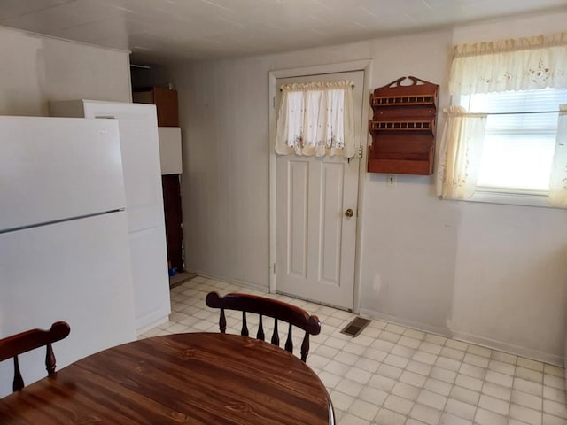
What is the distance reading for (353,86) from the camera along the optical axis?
307 centimetres

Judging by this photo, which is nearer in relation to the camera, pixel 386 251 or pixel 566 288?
pixel 566 288

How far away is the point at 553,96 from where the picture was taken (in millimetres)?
2398

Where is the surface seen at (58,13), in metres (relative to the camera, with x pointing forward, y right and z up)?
(2.21, -1.27, 1.12)

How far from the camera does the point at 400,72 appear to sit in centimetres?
286

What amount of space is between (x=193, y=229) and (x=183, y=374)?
3.13 metres

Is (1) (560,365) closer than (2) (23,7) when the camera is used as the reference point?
No

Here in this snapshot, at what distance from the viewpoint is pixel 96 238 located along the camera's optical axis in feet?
7.60

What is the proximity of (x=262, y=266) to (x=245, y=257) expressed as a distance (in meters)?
0.22

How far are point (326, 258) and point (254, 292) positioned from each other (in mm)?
895

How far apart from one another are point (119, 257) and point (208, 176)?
173 cm

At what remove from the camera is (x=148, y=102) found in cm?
382

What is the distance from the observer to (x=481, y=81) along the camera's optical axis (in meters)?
2.51

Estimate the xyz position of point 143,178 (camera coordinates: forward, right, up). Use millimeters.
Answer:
(2934, -1052, 256)

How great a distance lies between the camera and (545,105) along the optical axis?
2422 mm

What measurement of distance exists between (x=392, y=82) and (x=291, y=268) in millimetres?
1855

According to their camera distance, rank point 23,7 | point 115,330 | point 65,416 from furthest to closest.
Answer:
point 115,330, point 23,7, point 65,416

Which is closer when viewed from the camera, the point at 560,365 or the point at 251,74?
the point at 560,365

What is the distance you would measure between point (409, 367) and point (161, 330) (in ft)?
6.18

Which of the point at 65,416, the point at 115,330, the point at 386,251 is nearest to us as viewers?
the point at 65,416

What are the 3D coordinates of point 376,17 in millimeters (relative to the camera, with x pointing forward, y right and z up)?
(2338, 553, 1167)

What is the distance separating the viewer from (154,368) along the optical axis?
1312 mm

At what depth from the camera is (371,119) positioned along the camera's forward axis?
9.87 ft
